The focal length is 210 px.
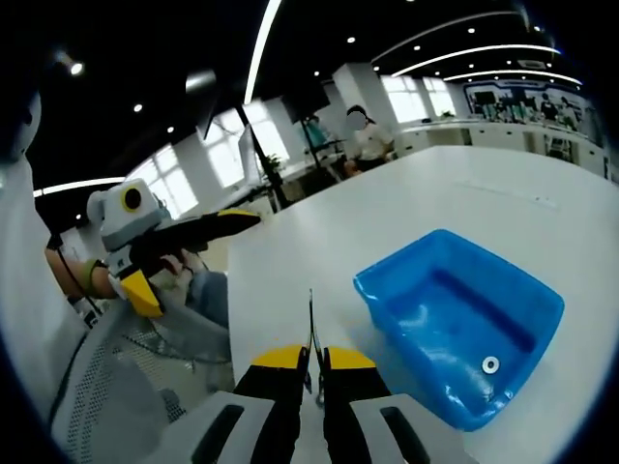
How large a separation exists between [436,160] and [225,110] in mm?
4190

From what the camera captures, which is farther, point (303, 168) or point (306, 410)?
point (303, 168)

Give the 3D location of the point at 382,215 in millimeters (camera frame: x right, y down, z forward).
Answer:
(145, -68, 401)

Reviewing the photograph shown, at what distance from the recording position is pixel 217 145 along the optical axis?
133.26 inches

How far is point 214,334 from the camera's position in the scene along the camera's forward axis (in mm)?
240

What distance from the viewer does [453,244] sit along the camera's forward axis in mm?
176

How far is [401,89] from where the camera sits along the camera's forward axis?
3.650 meters

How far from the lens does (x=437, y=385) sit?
0.088 meters

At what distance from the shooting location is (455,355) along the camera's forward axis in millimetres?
123

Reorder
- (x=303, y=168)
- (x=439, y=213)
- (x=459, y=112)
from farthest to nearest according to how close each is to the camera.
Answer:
(x=459, y=112) > (x=303, y=168) > (x=439, y=213)

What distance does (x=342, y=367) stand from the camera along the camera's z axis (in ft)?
0.262

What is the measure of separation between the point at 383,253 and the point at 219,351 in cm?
27.2

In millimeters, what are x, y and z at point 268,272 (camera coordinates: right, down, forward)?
(-81, 45, 373)

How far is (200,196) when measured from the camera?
3.600 metres

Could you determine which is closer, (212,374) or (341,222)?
(212,374)

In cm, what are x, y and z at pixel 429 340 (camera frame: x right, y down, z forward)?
(10.5, 8.3, 14.7)

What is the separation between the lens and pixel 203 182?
3.530 meters

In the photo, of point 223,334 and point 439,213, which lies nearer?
point 223,334

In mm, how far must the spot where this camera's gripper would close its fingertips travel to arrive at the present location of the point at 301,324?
112

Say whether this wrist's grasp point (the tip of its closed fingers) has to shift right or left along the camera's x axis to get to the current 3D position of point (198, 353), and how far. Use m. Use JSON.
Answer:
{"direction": "left", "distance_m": 0.148}

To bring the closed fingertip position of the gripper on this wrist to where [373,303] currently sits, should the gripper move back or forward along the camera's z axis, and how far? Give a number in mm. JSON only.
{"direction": "forward", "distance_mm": 28}

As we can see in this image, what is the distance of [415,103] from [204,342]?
19.805 feet

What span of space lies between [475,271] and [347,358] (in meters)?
0.158

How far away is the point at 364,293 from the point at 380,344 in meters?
0.059

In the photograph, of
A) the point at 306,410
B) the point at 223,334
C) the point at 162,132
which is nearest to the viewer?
the point at 306,410

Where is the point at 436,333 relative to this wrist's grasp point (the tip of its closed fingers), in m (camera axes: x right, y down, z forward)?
(0.109, 0.016, 0.025)

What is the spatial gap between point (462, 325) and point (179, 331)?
314 millimetres
